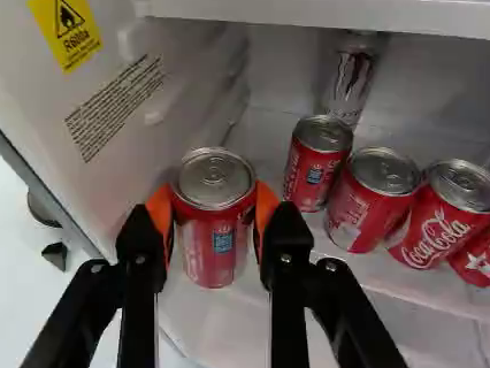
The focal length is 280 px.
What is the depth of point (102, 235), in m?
0.187
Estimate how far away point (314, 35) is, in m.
0.380
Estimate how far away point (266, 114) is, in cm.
47.3
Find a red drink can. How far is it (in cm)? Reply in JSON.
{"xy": [461, 199], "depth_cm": 20.6}
